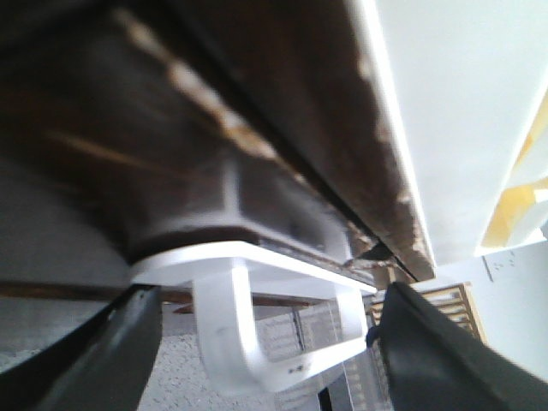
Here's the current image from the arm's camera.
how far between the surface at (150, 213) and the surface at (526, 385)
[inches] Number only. 2.7
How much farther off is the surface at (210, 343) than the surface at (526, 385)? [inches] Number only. 1.4
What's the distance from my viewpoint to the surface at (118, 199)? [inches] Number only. 2.6
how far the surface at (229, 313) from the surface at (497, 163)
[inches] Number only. 3.1
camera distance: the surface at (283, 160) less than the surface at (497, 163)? yes
